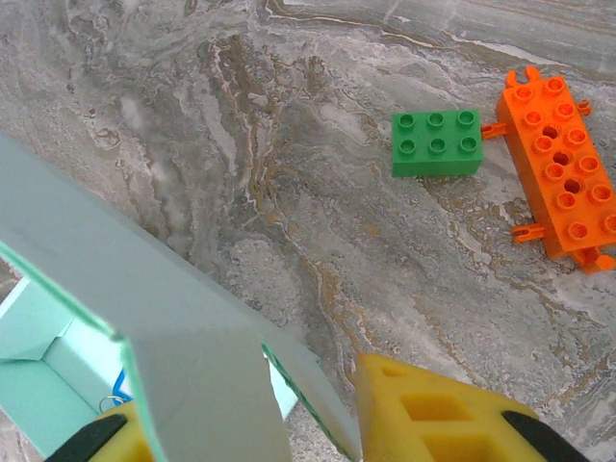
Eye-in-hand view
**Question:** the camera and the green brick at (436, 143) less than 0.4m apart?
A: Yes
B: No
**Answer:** A

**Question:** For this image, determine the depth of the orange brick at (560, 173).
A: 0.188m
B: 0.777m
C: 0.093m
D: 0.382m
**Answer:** A

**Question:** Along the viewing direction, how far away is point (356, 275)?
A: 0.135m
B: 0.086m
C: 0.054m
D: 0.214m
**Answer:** D

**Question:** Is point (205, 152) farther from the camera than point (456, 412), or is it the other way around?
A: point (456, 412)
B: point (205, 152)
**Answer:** B

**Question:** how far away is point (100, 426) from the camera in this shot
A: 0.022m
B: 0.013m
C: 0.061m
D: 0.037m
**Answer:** C

